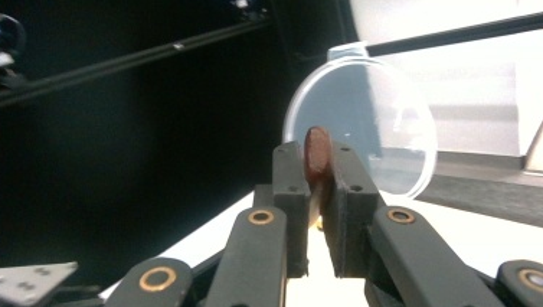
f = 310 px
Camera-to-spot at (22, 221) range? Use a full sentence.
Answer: The spot at (22, 221) appears at a camera distance of 0.99m.
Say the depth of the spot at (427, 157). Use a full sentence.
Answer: The spot at (427, 157) lies at roughly 0.22m from the camera.
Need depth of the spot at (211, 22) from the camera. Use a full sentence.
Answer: Relative to the camera, the spot at (211, 22) sits at a depth of 1.27m.
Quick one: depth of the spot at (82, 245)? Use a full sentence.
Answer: Looking through the camera, the spot at (82, 245) is about 1.10m away.
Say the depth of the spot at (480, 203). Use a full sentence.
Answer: The spot at (480, 203) is at a depth of 1.42m.
